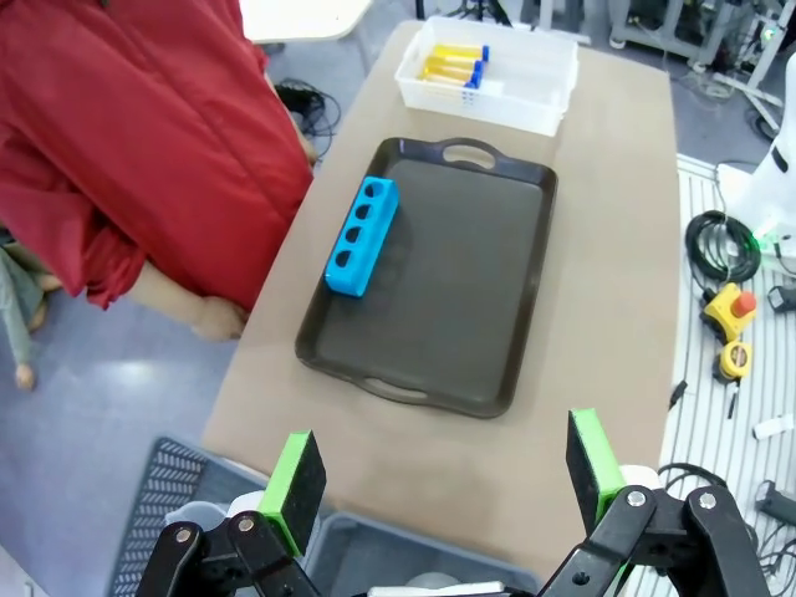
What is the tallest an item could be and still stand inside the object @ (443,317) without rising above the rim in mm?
Approx. 24mm.
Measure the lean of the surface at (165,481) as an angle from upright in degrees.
Approx. 2°.
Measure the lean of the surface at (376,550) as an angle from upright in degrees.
Approx. 89°.
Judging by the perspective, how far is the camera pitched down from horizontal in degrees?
Approx. 66°.
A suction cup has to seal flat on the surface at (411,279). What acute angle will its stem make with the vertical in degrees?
Approx. 0°.
